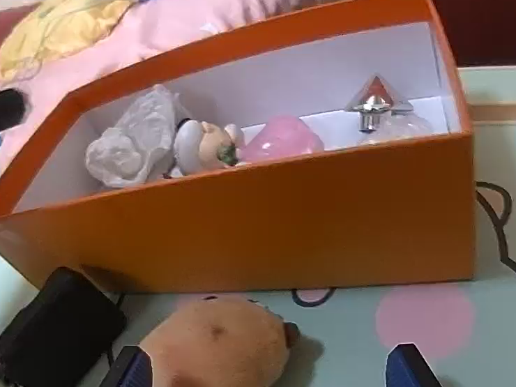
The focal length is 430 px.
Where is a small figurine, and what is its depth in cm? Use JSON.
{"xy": [204, 145], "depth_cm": 22.3}
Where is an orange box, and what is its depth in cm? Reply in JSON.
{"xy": [347, 215], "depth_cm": 13.2}
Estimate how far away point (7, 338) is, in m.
0.165
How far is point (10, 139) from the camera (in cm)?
65.6
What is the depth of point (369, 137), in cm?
21.4
